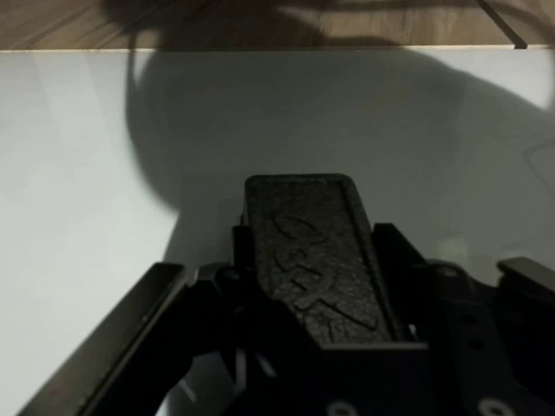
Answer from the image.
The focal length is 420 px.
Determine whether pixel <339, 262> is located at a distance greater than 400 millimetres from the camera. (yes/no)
No.

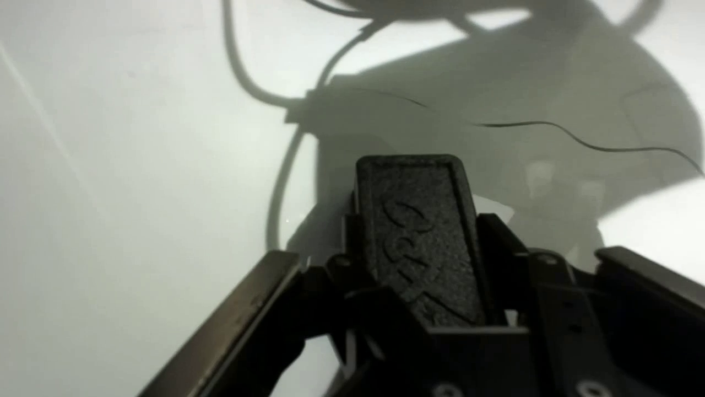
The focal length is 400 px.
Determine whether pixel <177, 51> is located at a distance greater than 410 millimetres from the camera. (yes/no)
No.

